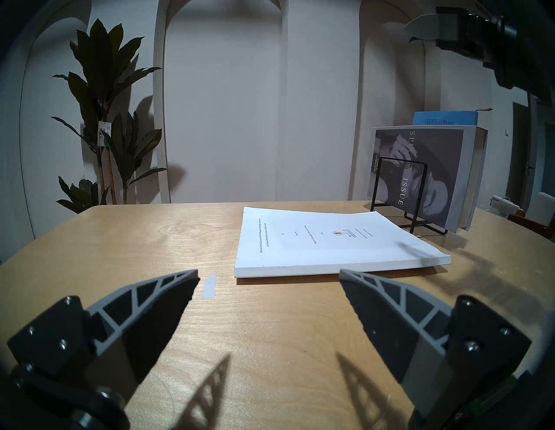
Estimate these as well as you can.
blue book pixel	(444,118)
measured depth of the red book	not in frame
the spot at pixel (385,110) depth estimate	62.4 inches
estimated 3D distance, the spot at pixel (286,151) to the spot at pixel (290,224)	41.8 inches
